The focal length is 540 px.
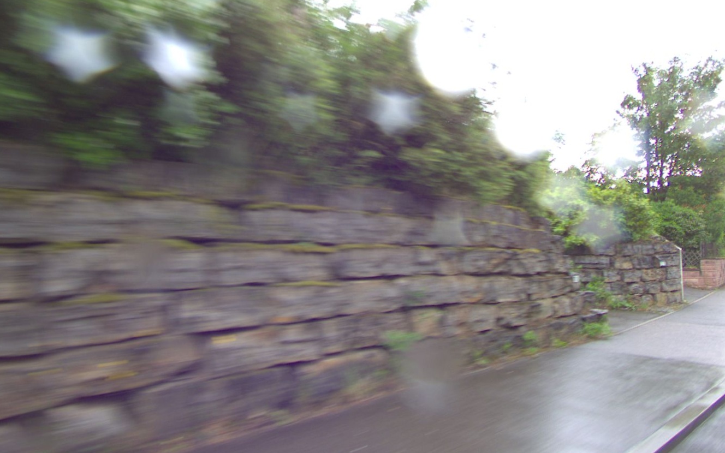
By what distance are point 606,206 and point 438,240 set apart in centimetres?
1062

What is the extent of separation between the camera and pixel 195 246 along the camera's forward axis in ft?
14.1

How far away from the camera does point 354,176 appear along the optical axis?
259 inches

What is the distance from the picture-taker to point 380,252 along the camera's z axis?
6.05 m

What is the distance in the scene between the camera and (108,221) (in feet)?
12.4

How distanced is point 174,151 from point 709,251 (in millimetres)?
27302

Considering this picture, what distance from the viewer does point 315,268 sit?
207 inches

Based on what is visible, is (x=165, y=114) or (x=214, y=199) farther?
(x=214, y=199)

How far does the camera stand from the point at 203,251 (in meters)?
4.36

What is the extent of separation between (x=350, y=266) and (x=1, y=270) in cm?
327

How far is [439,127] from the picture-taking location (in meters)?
6.57

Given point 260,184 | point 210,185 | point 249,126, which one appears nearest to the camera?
point 210,185

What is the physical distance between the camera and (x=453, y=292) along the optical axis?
7161 millimetres

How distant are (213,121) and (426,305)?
345 cm

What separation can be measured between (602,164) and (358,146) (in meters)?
23.8

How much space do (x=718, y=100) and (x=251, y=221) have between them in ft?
104

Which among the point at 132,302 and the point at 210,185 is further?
the point at 210,185

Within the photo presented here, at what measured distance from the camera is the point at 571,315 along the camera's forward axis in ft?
32.5

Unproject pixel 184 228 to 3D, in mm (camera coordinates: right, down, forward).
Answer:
(-1454, 15, 4300)

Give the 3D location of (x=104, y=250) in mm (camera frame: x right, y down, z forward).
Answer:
(-1855, 166, 3701)

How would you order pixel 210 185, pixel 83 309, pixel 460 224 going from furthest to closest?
pixel 460 224 > pixel 210 185 > pixel 83 309

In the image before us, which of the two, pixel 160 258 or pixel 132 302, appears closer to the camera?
pixel 132 302

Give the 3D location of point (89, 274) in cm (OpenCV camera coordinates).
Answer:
(-196, 33, 370)
